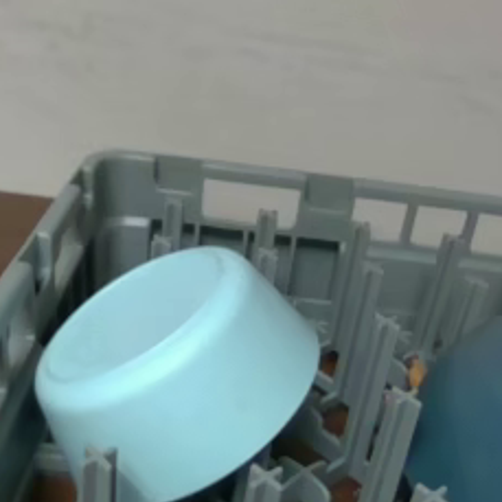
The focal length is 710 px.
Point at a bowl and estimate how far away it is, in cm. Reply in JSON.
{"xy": [178, 367], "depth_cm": 24.0}
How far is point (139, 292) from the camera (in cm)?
28.7
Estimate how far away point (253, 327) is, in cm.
25.4
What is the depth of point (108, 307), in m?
0.289
